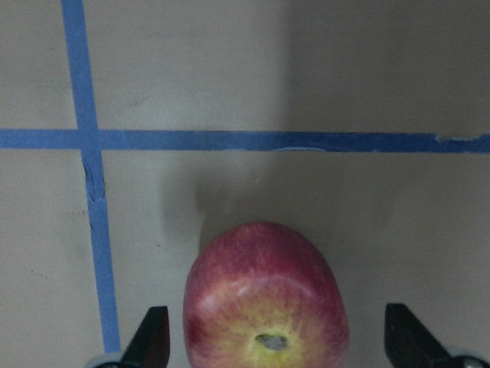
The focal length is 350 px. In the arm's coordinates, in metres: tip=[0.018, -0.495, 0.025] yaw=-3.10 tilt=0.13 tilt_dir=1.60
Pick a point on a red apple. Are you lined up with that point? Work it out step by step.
Red apple: pixel (264, 307)
Spot straight below the gripper: (274, 312)
Gap right in the image ≈ -0.005 m
Gap up in the image ≈ 0.017 m
Image right, in the arm's axes = (cos(yaw), sin(yaw)) = (cos(-3.10), sin(-3.10)) = (-0.999, -0.042)
Image up, in the arm's axes = (-sin(yaw), cos(yaw)) = (0.042, -0.999)
Move = gap right × image right + gap up × image up = -0.005 × (-0.999, -0.042) + 0.017 × (0.042, -0.999) = (0.006, -0.017) m
Goal = tip + move = (0.018, -0.495) + (0.006, -0.017) = (0.024, -0.512) m
Length of the move = √(0.006² + (-0.017)²) = 0.018 m
Lined up (within 0.02 m)? 0.018 < 0.02, so yes
